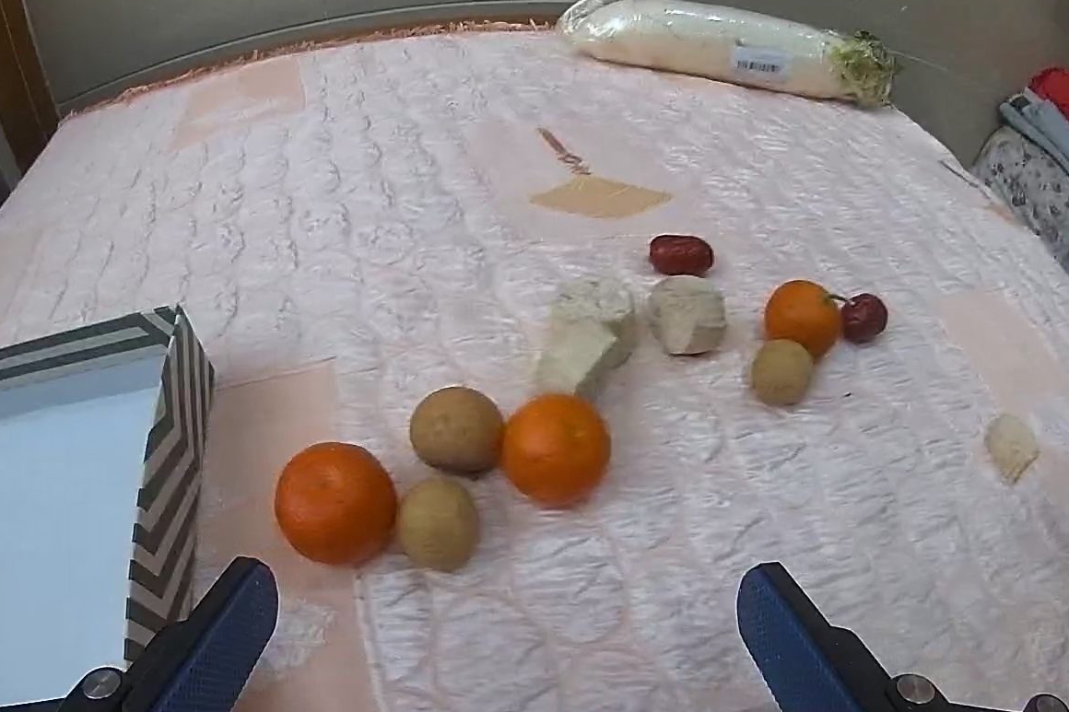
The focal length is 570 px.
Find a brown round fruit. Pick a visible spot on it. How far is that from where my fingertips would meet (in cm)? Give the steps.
Where the fingertips would meet: pixel (504, 564), depth ≈ 13.1 cm
Brown round fruit: pixel (439, 531), depth ≈ 14.6 cm
Forward = object depth - fingertip depth = 14.6 - 13.1 = 1.5 cm
Right of the fingertips ≈ -1.7 cm
Down from the fingertips ≈ -0.5 cm
Straight-line distance = sqrt(forward^2 + right^2 + down^2) = sqrt(1.5^2 + (-1.7)^2 + (-0.5)^2) = 2.3 cm
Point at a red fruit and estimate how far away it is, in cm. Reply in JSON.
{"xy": [863, 314], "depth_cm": 21.3}
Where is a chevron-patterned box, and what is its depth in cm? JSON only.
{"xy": [86, 423], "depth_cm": 18.1}
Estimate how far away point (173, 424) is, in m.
0.15
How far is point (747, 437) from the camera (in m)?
0.19
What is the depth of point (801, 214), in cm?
28.4
